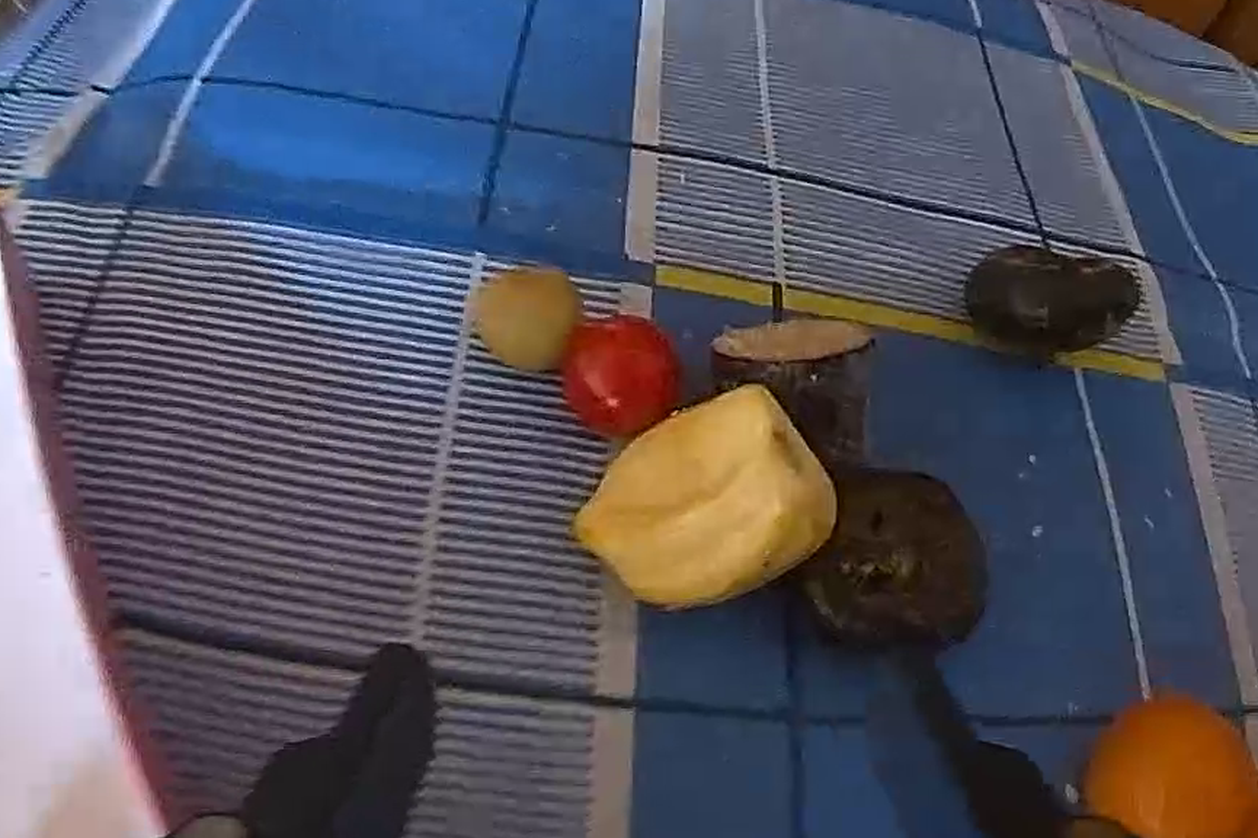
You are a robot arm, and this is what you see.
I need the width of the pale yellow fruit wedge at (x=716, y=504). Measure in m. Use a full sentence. Measured across, the pale yellow fruit wedge at (x=716, y=504) comes to 0.045 m.
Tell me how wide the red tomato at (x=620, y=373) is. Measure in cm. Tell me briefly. For the red tomato at (x=620, y=373), the width is 2.5 cm.
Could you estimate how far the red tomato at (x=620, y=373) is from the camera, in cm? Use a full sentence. Along the camera's viewing axis, the red tomato at (x=620, y=373) is 18.7 cm out.
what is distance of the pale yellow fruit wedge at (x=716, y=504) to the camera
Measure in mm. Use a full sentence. The distance between the lens and the pale yellow fruit wedge at (x=716, y=504) is 161 mm.
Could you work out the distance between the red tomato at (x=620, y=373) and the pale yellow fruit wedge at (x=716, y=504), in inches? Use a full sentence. Measured in 3D, the distance from the red tomato at (x=620, y=373) to the pale yellow fruit wedge at (x=716, y=504) is 1.6 in.
